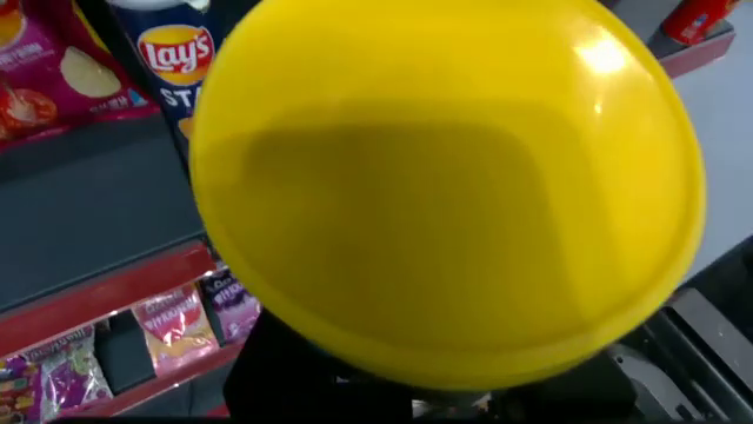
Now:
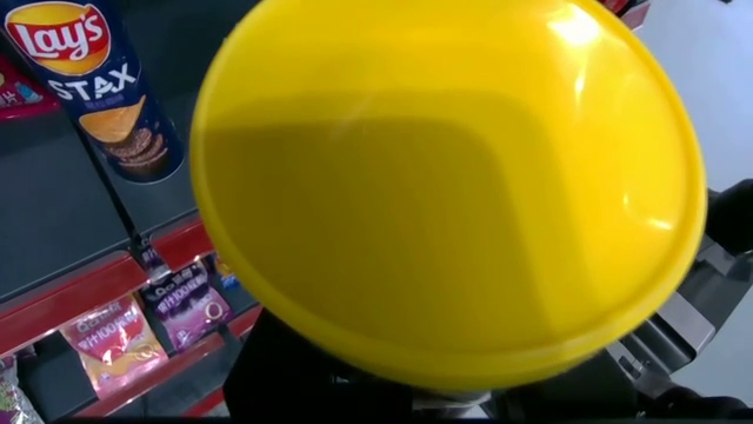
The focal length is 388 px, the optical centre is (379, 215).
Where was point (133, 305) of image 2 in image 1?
[194, 294]
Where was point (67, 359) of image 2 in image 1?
[134, 336]
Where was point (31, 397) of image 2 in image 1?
[102, 365]
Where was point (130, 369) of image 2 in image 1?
[185, 352]
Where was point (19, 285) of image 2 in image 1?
[113, 262]
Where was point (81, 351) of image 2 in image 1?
[147, 330]
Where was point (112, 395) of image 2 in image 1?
[168, 374]
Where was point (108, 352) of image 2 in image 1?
[169, 334]
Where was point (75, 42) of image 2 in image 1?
[187, 58]
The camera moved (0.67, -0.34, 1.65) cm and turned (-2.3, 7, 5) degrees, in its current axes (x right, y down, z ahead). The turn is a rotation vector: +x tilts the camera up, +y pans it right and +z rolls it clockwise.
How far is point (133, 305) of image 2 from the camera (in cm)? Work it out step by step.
Match in image 1: (194, 294)
Lens distortion: small
Corrected for the turn = (194, 294) rotated by (2.3, -7, -5) degrees = (142, 302)
Shift in x = 142 - 133 = 9 px, too small to triangulate
Estimated depth ~ 66.0 cm
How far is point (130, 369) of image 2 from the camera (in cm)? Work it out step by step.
Match in image 1: (185, 352)
Lens distortion: small
Corrected for the turn = (185, 352) rotated by (2.3, -7, -5) degrees = (138, 363)
Shift in x = 138 - 130 = 8 px, too small to triangulate
Estimated depth ~ 65.0 cm
